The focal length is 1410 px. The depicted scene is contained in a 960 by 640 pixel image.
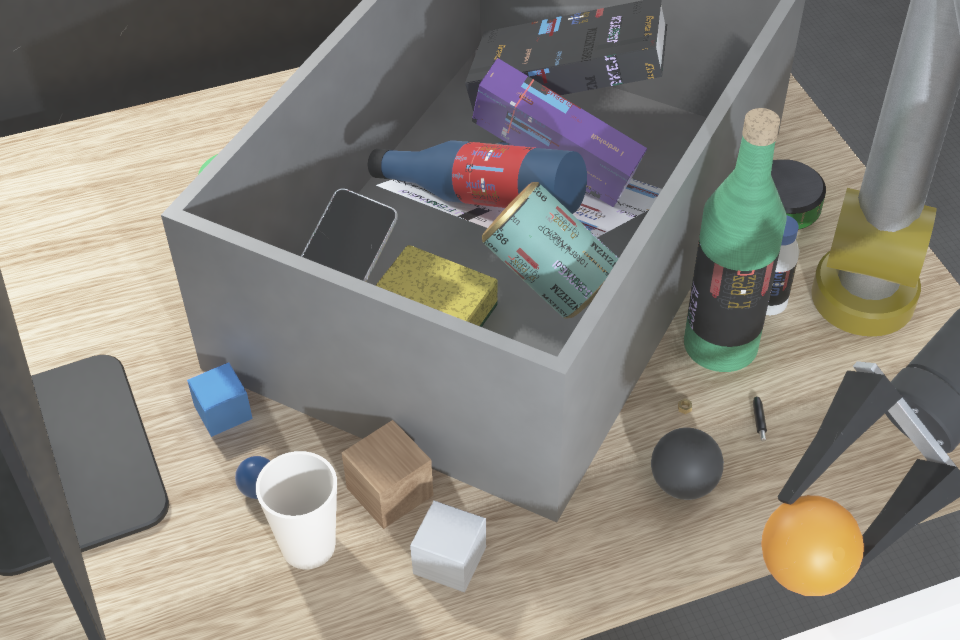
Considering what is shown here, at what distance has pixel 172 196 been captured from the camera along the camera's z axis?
1590 mm

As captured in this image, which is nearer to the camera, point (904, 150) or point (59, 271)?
point (904, 150)

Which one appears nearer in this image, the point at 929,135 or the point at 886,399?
the point at 886,399

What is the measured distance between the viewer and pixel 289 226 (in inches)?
57.58

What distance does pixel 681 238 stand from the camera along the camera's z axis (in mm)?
1358

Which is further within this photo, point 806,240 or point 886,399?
point 806,240

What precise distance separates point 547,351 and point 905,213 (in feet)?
1.228

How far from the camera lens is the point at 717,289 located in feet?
4.366

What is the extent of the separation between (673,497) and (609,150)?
347 millimetres

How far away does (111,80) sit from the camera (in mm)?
1719

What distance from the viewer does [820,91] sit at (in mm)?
2961

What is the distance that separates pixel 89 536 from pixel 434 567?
320 mm

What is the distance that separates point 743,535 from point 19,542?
0.661m

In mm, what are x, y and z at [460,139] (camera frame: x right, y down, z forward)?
(-23, -211, 1642)

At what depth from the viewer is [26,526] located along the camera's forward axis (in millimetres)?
1294

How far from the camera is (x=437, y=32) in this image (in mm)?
1626

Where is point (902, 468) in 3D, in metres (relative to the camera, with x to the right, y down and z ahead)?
(0.401, 0.141, 1.337)
